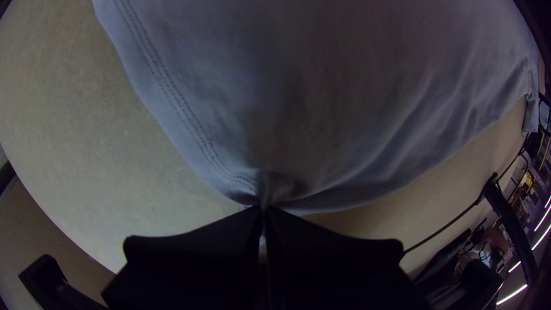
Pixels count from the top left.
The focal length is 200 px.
What depth would a depth sensor at the camera report for the t-shirt at (322, 103)? I need it in metres. A rough figure will do.
=> approximately 0.08 meters
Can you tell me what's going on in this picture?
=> A dark gripper is at the edge of a pale grey-blue piece of fabric, which is bunched up at its tip and spread over a light-coloured surface.
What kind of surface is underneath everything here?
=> It's a plain, beige surface that looks like a tabletop.
Point (245, 34) and point (226, 211): which of them is farther from the lens?
=> point (226, 211)
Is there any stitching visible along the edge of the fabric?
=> Yes, along its left edge.
